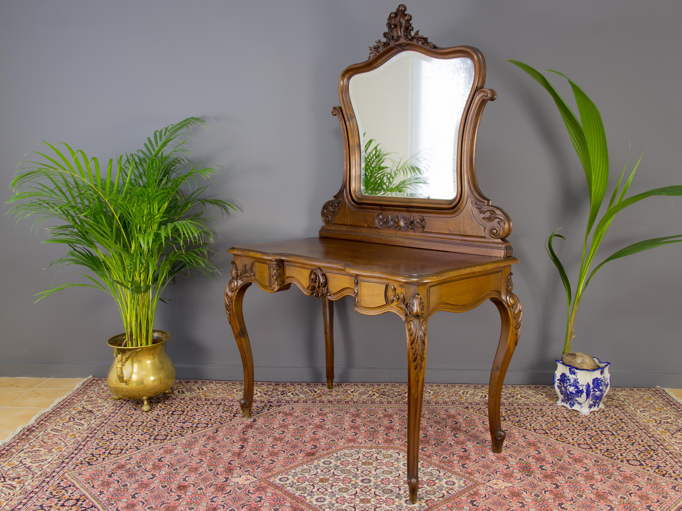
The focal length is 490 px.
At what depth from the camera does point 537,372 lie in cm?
309

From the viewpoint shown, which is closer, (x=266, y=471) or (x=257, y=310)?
(x=266, y=471)

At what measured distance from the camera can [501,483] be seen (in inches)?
80.3

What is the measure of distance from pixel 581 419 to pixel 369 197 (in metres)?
1.64

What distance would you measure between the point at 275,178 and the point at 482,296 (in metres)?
1.60

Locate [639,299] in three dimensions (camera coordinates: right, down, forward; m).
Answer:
(1.84, 0.27, 3.02)

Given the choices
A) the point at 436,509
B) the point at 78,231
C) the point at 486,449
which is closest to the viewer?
the point at 436,509

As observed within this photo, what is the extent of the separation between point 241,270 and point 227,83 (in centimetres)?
128

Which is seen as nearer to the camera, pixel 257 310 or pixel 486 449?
pixel 486 449

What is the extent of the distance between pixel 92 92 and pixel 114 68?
0.21 m

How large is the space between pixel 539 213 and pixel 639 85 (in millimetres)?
918

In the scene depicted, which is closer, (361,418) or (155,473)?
(155,473)

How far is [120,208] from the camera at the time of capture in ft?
8.40

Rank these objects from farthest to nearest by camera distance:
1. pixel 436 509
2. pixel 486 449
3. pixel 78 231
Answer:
pixel 78 231 > pixel 486 449 > pixel 436 509

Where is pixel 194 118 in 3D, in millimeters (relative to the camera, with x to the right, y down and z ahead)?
(-894, -841, 3034)

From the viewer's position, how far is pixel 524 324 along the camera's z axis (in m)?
3.08

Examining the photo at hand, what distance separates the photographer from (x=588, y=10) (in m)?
2.80

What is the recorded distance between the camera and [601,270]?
118 inches

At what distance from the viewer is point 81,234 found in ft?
8.78

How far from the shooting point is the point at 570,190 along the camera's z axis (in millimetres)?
2938

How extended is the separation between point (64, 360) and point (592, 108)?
352cm

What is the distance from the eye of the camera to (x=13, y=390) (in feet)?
10.2

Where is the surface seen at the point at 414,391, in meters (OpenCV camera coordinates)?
(0.28, 0.52, 1.87)
